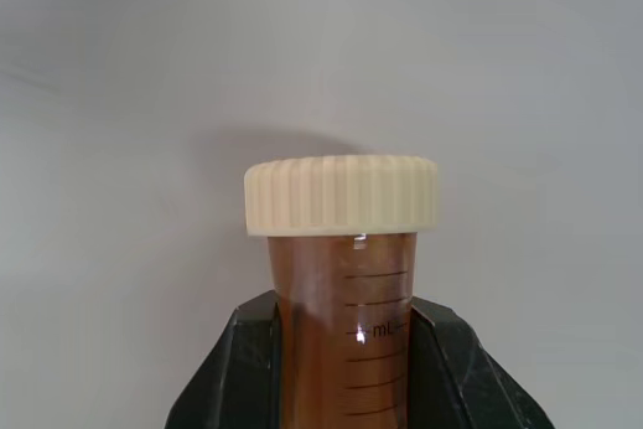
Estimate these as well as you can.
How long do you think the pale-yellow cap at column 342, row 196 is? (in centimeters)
4cm

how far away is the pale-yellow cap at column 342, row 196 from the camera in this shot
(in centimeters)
8cm

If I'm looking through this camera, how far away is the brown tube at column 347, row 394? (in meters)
0.08m

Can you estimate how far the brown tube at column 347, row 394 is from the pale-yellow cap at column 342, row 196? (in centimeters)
3cm

